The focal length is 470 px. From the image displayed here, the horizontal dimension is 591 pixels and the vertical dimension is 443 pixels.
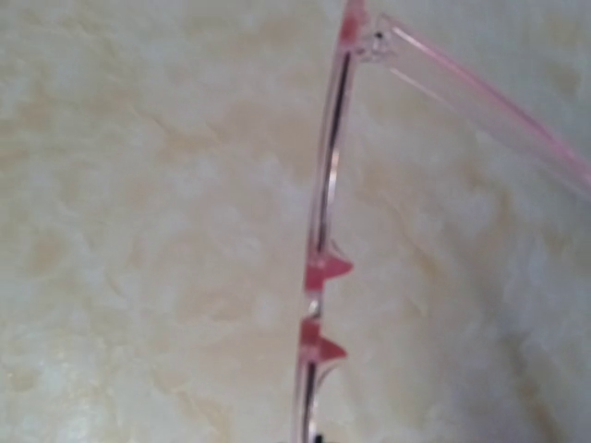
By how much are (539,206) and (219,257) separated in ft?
0.587

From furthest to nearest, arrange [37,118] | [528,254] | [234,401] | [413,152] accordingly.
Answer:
[37,118]
[413,152]
[528,254]
[234,401]

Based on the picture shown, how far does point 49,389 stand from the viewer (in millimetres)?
219

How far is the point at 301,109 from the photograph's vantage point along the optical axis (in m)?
0.284

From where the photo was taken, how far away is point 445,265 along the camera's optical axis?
0.235 metres

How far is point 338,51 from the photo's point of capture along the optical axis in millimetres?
304

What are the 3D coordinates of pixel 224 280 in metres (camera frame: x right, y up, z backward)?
(-0.034, -0.030, -0.240)

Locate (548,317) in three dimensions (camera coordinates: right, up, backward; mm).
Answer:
(130, -48, -219)

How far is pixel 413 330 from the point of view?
222mm

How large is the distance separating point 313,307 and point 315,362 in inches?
1.07

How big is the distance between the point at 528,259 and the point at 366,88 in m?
0.142

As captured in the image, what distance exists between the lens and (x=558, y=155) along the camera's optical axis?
258mm

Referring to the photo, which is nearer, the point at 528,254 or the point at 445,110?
the point at 528,254

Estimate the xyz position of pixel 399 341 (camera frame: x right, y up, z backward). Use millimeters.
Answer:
(52, -57, -220)

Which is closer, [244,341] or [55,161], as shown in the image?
[244,341]

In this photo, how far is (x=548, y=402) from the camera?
201 mm

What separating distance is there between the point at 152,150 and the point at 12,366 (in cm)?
14.8

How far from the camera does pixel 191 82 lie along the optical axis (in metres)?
0.301

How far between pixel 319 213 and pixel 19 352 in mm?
180

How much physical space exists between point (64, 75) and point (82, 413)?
0.236 meters

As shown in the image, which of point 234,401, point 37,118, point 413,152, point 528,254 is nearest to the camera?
point 234,401

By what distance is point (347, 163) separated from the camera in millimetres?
265

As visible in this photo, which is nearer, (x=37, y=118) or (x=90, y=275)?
(x=90, y=275)
